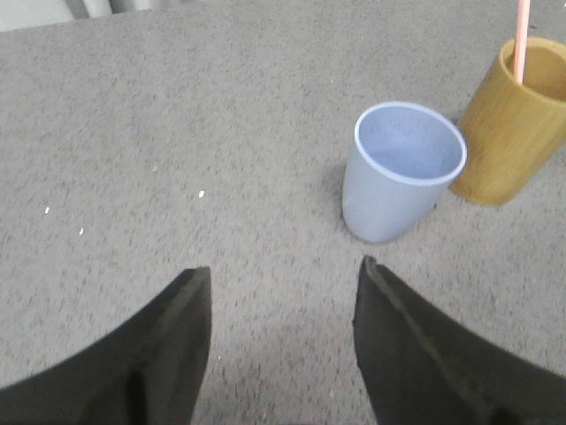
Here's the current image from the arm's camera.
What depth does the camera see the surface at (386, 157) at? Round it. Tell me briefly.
The surface at (386, 157) appears at a camera distance of 14 in.
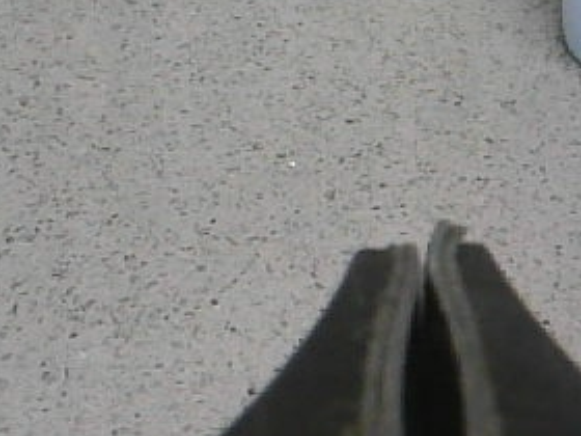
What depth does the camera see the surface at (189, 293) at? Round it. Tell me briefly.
The surface at (189, 293) appears at a camera distance of 13 in.
